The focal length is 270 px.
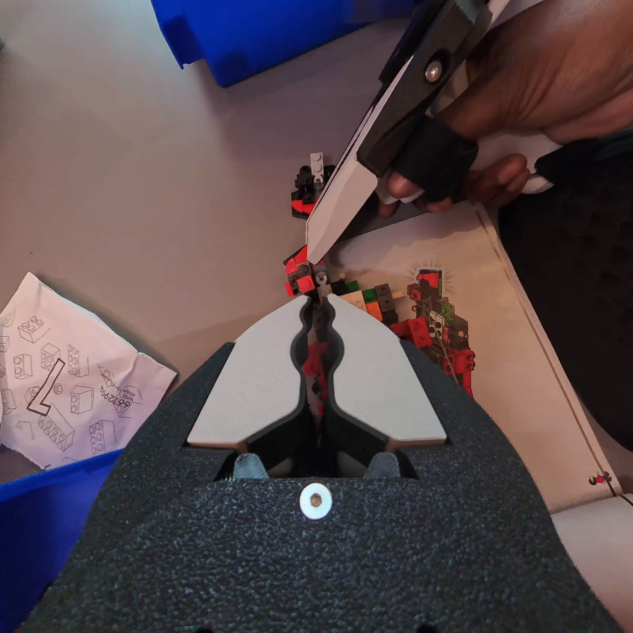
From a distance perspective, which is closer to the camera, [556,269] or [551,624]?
[551,624]

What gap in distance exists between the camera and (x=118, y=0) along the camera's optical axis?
231mm

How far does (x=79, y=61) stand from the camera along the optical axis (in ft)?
0.735

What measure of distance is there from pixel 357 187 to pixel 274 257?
79 millimetres

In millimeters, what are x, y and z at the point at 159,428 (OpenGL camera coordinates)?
(-40, -28, -68)

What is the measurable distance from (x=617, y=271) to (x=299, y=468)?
0.205 m

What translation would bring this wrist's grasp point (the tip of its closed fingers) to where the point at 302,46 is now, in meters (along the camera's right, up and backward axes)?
(-0.010, 0.192, -0.052)

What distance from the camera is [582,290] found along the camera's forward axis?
14.2 centimetres

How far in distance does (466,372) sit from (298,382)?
121 mm

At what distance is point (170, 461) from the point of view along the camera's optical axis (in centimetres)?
6.0

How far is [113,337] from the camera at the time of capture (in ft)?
0.561

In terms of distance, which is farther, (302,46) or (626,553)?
(302,46)

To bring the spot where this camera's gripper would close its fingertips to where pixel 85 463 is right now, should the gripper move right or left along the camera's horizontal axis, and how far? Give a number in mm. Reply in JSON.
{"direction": "left", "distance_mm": 78}

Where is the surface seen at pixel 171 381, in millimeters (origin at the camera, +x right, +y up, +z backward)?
(-93, -41, -170)

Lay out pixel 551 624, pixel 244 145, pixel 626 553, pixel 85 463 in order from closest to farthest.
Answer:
pixel 551 624 < pixel 85 463 < pixel 626 553 < pixel 244 145

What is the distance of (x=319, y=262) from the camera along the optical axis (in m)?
0.151

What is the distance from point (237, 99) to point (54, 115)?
0.154m

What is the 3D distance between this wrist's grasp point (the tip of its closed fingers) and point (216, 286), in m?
0.078

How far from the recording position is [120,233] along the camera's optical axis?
194 mm

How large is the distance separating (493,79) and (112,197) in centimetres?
24.2

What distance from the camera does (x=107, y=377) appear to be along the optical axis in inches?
6.69

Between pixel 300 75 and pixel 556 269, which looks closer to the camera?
pixel 556 269

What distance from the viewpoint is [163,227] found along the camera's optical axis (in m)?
0.191

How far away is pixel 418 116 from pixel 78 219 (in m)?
0.237

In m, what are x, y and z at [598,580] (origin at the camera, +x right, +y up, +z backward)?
(0.131, -0.122, -0.123)

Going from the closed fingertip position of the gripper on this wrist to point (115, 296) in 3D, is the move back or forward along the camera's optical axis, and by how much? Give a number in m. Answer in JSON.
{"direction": "forward", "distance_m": 0.042}

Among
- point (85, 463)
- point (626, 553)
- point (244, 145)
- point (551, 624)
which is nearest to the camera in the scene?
point (551, 624)
